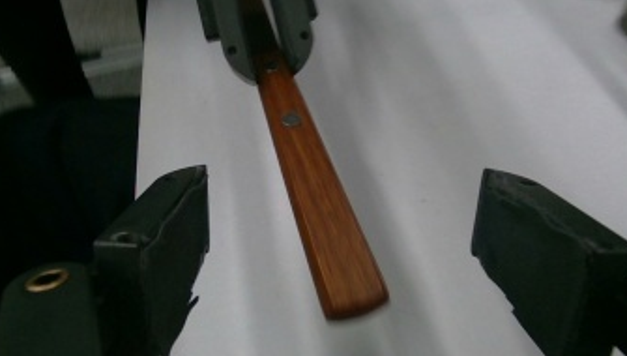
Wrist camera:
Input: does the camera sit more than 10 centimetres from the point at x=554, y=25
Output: Yes.
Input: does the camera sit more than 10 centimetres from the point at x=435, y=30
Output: Yes.
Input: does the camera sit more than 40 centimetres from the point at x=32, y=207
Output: No.
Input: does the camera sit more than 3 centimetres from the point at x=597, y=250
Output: Yes.
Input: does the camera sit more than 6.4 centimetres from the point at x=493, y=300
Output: Yes.
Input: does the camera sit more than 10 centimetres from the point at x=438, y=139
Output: Yes.
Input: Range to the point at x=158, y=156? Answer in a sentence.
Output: The depth is 20.7 centimetres.
